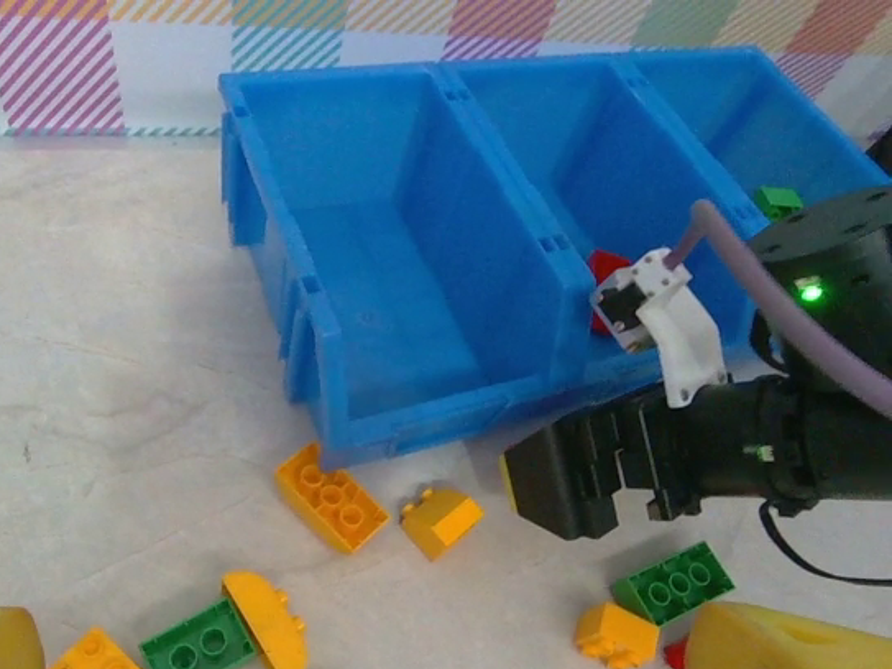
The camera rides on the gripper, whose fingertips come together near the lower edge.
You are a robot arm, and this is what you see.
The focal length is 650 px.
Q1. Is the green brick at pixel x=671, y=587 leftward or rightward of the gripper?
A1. right

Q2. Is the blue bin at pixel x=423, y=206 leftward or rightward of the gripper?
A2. right

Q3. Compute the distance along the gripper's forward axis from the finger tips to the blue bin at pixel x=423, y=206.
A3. around 42.2 centimetres

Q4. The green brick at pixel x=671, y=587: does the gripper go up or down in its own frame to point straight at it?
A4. down

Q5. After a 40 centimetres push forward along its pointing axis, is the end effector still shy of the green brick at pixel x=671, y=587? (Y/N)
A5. N

